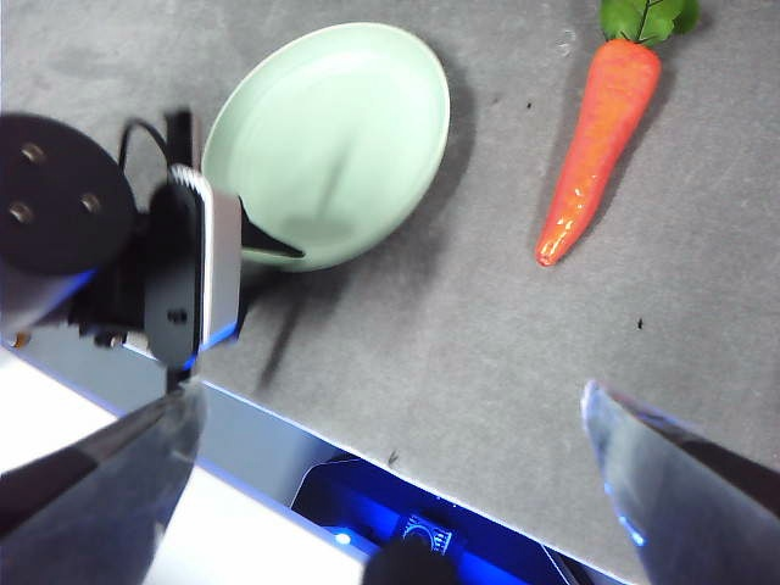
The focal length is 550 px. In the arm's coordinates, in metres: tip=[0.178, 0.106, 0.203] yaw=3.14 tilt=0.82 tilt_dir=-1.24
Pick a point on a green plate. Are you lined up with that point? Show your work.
Green plate: at (341, 122)
Going straight down, the gripper lands at: (510, 466)
Gap right in the image ≈ -0.111 m
Gap up in the image ≈ 0.256 m
Image right, in the arm's axes = (cos(yaw), sin(yaw)) = (cos(3.14), sin(3.14)) = (-1.000, 0.002)
Image up, in the arm's axes = (-sin(yaw), cos(yaw)) = (-0.002, -1.000)
Move = gap right · image right + gap up · image up = -0.111 · (-1.000, 0.002) + 0.256 · (-0.002, -1.000) = (0.110, -0.256) m
Target = tip + move = (0.178, 0.106) + (0.110, -0.256) = (0.288, -0.150) m
Length of the move = √(0.110² + (-0.256)²) = 0.279 m
Lined up (within 0.02 m)? 0.279 ≥ 0.02, so no
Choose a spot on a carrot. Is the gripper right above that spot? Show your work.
Carrot: at (597, 146)
Going straight down, the gripper lands at: (510, 466)
Gap right in the image ≈ 0.067 m
Gap up in the image ≈ 0.171 m
Image right, in the arm's axes = (cos(yaw), sin(yaw)) = (cos(3.14), sin(3.14)) = (-1.000, 0.002)
Image up, in the arm's axes = (-sin(yaw), cos(yaw)) = (-0.002, -1.000)
Move = gap right · image right + gap up · image up = 0.067 · (-1.000, 0.002) + 0.171 · (-0.002, -1.000) = (-0.067, -0.171) m
Target = tip + move = (0.178, 0.106) + (-0.067, -0.171) = (0.111, -0.065) m
Length of the move = √((-0.067)² + (-0.171)²) = 0.184 m
Lined up (within 0.02 m)? 0.184 ≥ 0.02, so no
